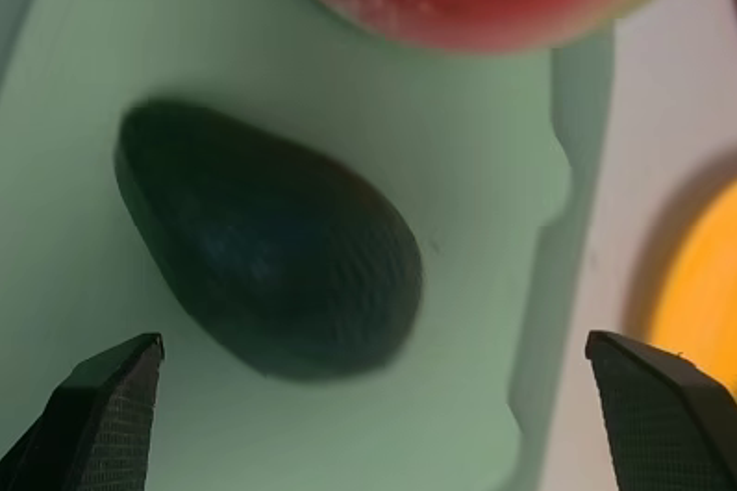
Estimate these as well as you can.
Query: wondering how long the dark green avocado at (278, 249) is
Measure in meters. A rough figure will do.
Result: Approximately 0.09m.
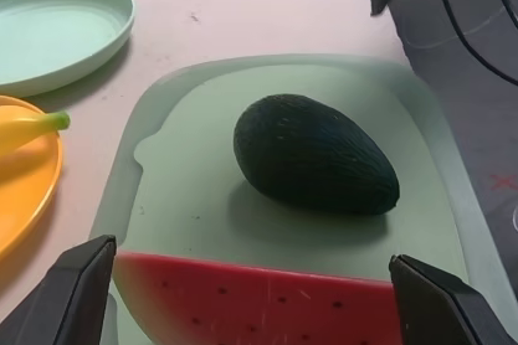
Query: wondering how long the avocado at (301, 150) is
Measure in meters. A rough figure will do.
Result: Approximately 0.09m.
